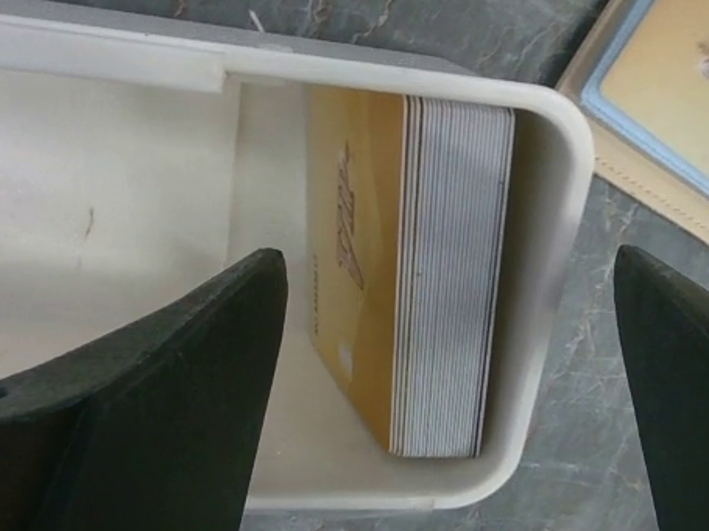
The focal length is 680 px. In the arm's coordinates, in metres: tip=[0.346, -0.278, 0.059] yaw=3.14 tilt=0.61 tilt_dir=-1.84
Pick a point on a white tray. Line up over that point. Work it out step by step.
White tray: at (549, 206)
Going straight down, the gripper lands at: (447, 260)
Offset right in the image ≈ 0.018 m
Offset up in the image ≈ 0.018 m
Image right, in the arm's axes = (cos(yaw), sin(yaw)) = (cos(3.14), sin(3.14)) = (-1.000, 0.002)
Image up, in the arm's axes = (-sin(yaw), cos(yaw)) = (-0.002, -1.000)
Move = offset right × image right + offset up × image up = 0.018 × (-1.000, 0.002) + 0.018 × (-0.002, -1.000) = (-0.018, -0.018) m
New position = tip + move = (0.346, -0.278) + (-0.018, -0.018) = (0.328, -0.296) m
Distance to move = √((-0.018)² + (-0.018)²) = 0.025 m
Lined up before the move (within 0.02 m)? 0.025 ≥ 0.02, so no
